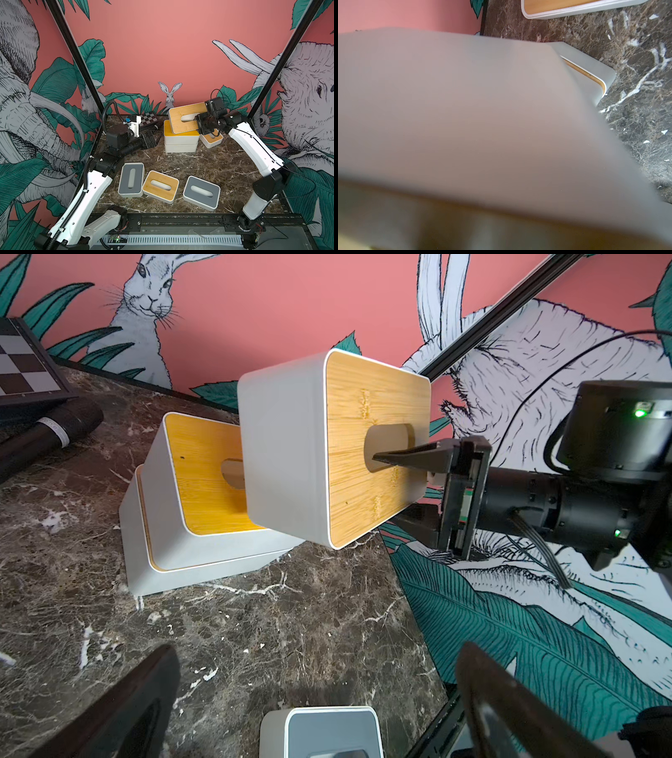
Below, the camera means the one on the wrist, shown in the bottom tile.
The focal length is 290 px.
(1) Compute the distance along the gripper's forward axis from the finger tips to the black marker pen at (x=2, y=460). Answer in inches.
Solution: Around 9.1 in to go.
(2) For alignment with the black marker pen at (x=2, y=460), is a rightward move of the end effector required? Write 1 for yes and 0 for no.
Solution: 0
